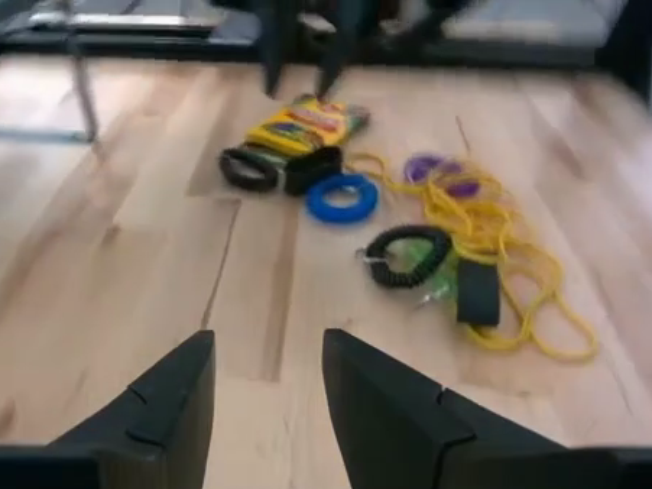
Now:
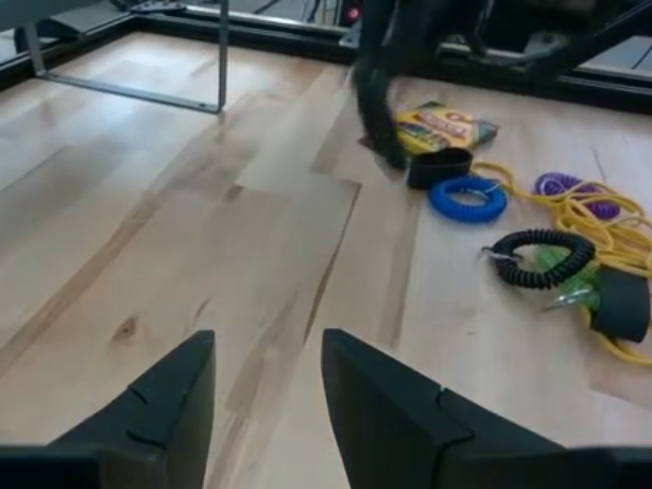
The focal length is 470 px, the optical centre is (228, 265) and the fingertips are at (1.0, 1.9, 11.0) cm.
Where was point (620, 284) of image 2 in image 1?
[474, 275]
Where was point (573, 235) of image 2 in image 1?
[433, 227]
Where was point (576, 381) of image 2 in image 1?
[447, 375]
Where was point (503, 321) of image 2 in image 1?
[379, 327]
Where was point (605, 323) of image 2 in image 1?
[466, 313]
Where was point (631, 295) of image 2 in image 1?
[483, 286]
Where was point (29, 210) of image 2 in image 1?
out of view
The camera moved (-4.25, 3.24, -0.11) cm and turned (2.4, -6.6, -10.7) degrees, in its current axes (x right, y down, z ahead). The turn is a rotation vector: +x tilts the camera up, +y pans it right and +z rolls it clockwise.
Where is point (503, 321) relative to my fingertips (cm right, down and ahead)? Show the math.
In image 1: (379, 327)
Lens distortion: small
Corrected for the turn = (379, 327) rotated by (-2.4, 6.6, 10.7) degrees = (425, 384)
Parallax in x = 425 − 503 = -78 px
Pixels from centre = 425 − 228 = 197 px
Depth = (focal length × move right − pixels from centre × move ahead) / parallax = (470 × (-4.25) − 197 × (-0.11)) / (-78) = (-1997.5 − (-21.67)) / (-78) = -1975.83 / (-78) = 25.3 cm
Right of the camera ≈ 15.0 cm
Down from the camera ≈ 3.1 cm
From the fingertips = (right, down, depth) − fingertips = (15.0, 3.1, 25.3) − (1.0, 1.9, 11.0) = (14.0, 1.2, 14.3) cm
Between the fingers? no
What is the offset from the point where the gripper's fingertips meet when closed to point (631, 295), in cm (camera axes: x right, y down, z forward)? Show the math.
In image 1: (483, 286)
Lens distortion: small
Corrected for the turn = (483, 286) rotated by (-2.4, 6.6, 10.7) degrees = (548, 364)
Parallax in x = 548 − 631 = -83 px
Pixels from centre = 548 − 228 = 320 px
Depth = (focal length × move right − pixels from centre × move ahead) / parallax = (470 × (-4.25) − 320 × (-0.11)) / (-83) = (-1997.5 − (-35.2)) / (-83) = -1962.3 / (-83) = 23.6 cm
Right of the camera ≈ 20.5 cm
Down from the camera ≈ 1.5 cm
From the fingertips = (right, down, depth) − fingertips = (20.5, 1.5, 23.6) − (1.0, 1.9, 11.0) = (19.5, -0.4, 12.6) cm
Between the fingers? no
